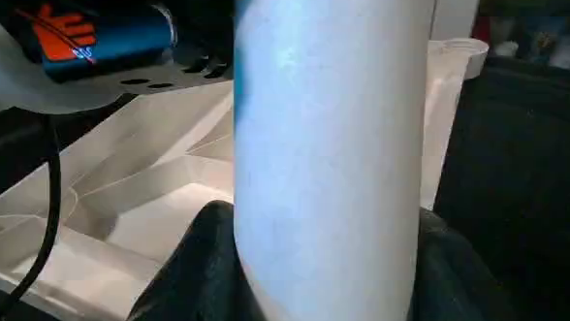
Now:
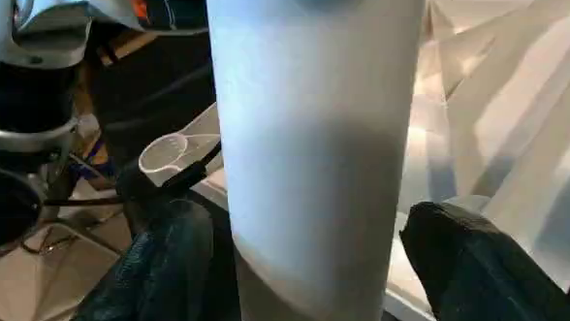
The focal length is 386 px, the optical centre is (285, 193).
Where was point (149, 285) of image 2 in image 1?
on the gripper
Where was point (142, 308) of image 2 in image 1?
on the gripper
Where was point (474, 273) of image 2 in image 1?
on the gripper
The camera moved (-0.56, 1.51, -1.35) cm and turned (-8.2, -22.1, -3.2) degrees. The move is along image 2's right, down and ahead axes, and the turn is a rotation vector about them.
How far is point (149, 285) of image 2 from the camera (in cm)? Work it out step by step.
Same point in image 1: it moves with the camera, so can't triangulate
Estimated depth ≈ 6.4 cm
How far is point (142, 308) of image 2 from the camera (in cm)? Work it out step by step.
Same point in image 1: it moves with the camera, so can't triangulate
Estimated depth ≈ 6.0 cm
